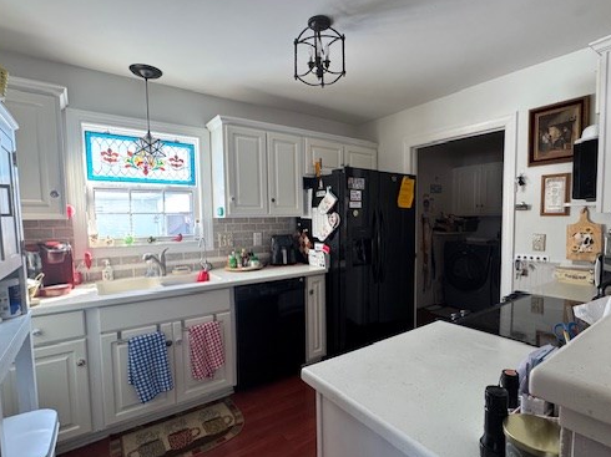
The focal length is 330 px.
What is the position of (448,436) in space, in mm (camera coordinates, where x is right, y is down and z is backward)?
(286, 416, -627)

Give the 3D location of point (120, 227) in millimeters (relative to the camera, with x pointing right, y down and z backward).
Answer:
(-1375, 0, -2602)

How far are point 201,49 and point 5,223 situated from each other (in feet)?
4.77

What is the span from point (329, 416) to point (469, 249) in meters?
3.83

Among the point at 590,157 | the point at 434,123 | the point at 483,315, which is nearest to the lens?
the point at 483,315

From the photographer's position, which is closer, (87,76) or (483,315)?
(483,315)

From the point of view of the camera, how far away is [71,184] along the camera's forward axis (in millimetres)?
2377

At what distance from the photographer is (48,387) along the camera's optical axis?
1.80 m

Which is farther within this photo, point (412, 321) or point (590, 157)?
point (412, 321)

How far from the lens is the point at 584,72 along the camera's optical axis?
6.83ft

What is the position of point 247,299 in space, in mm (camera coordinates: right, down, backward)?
(-408, 521, -2420)

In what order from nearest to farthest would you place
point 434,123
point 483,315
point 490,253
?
point 483,315 → point 434,123 → point 490,253

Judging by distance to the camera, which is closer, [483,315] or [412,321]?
[483,315]

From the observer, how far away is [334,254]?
2772 mm

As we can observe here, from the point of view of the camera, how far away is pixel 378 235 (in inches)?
114

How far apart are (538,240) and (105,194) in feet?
10.4

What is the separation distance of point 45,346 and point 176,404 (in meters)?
0.82

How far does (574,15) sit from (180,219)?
2.90m

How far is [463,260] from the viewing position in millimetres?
4179

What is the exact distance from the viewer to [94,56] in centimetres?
225

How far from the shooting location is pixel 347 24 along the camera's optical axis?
6.10ft

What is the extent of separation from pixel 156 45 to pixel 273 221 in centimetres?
161

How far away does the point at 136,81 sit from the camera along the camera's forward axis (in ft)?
8.61
